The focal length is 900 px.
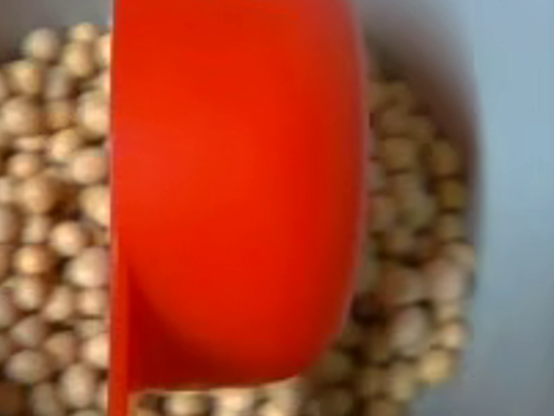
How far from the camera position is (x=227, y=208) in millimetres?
98

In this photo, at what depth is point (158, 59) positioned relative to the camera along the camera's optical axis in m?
0.10

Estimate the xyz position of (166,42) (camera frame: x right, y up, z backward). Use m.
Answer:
(-0.012, 0.018, -0.099)

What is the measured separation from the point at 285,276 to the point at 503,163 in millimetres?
67

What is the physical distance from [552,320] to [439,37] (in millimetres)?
51

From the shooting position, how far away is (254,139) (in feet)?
0.32

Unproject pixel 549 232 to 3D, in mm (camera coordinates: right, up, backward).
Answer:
(41, -4, -147)

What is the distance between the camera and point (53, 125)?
0.16 meters

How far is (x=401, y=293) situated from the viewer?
0.16 m

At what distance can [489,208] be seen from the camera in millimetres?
161

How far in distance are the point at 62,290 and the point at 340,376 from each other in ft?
0.16

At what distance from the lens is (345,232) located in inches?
4.17

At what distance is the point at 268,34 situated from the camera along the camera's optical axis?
0.337 feet

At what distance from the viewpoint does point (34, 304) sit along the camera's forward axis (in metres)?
0.15

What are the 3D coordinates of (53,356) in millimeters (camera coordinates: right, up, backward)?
(-37, -25, -145)
